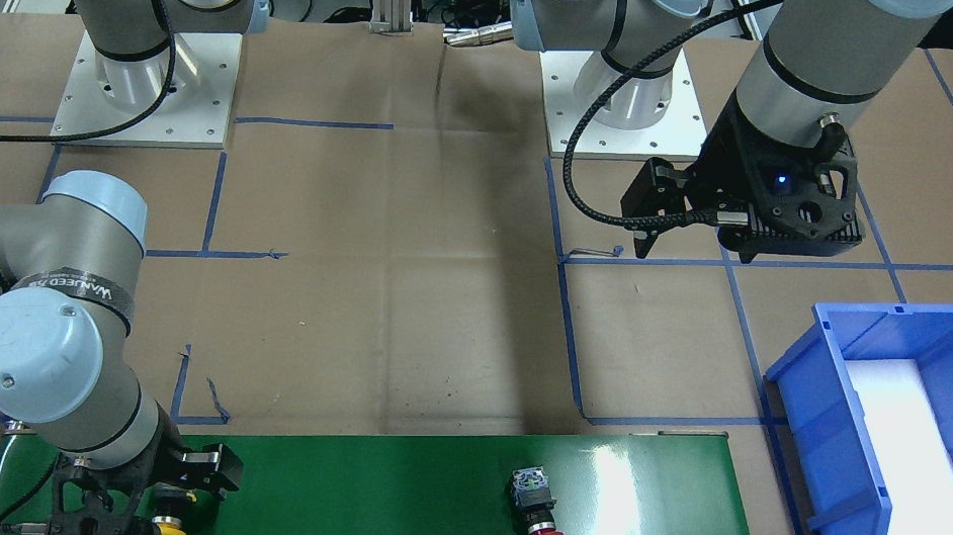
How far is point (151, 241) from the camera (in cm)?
96.4
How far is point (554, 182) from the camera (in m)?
1.05
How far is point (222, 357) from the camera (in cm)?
88.7
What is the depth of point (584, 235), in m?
1.00
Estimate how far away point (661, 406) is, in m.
0.88
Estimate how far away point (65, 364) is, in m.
0.43
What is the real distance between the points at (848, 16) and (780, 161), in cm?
10.5
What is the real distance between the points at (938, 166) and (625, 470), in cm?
78.3
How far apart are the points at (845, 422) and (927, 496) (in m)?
0.16
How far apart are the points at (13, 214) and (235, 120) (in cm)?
62.3
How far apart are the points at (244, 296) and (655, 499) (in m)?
0.57
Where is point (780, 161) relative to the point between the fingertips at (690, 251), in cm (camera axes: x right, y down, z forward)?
0.2, -4.4, -15.8
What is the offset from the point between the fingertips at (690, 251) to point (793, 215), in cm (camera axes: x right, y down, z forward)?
-0.1, -0.5, -18.2
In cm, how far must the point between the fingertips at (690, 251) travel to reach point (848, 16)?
26.6
